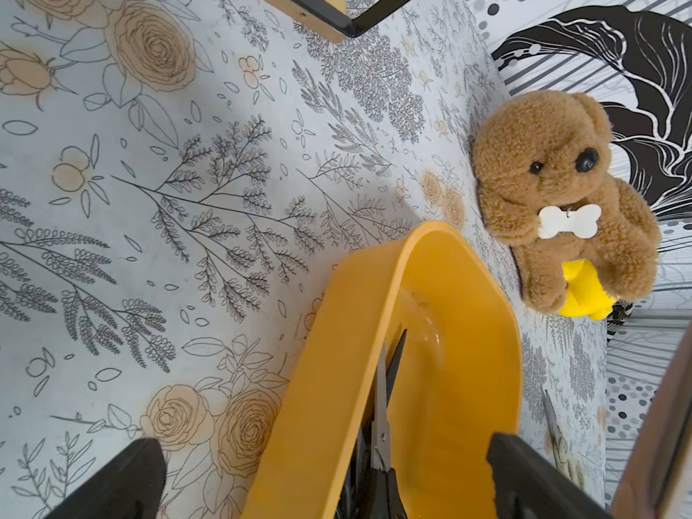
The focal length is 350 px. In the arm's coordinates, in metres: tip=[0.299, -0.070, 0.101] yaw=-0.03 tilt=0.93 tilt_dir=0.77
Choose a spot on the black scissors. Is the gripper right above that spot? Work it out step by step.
Black scissors: pixel (381, 516)
Going straight down, the gripper lands at: (182, 392)
Error right in the picture ≈ 0.097 m
Error up in the picture ≈ -0.069 m
Picture right, in the arm's axes = (cos(yaw), sin(yaw)) = (cos(-0.03), sin(-0.03)) = (1.000, -0.030)
Picture up, in the arm's axes = (-sin(yaw), cos(yaw)) = (0.030, 1.000)
Move = error right * picture right + error up * picture up = 0.097 * (1.000, -0.030) + (-0.069) * (0.030, 1.000) = (0.095, -0.072) m
Target = tip + move = (0.299, -0.070) + (0.095, -0.072) = (0.394, -0.142) m
Length of the move = sqrt(0.095^2 + (-0.072)^2) = 0.119 m
Lined up (within 0.02 m)? 0.119 >= 0.02, so no
